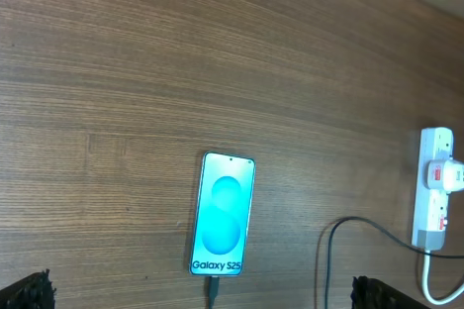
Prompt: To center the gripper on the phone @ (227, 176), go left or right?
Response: Right, no doubt.

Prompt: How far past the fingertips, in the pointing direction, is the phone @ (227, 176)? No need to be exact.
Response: Roughly 11 inches.

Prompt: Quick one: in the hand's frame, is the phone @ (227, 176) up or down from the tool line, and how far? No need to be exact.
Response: Move 4 inches down.

